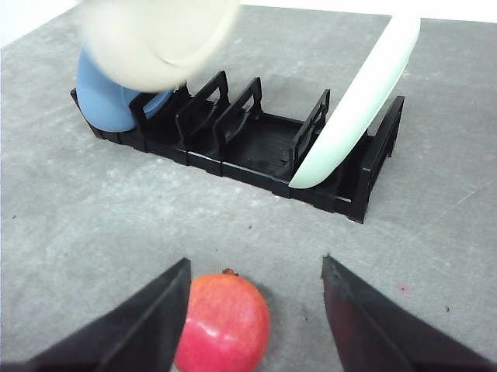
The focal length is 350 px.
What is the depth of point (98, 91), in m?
0.38
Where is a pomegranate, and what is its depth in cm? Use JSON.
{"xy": [226, 321], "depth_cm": 24.3}
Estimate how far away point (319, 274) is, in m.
0.33
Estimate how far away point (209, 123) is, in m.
0.47
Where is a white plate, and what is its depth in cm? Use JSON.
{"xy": [154, 39], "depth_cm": 31.3}
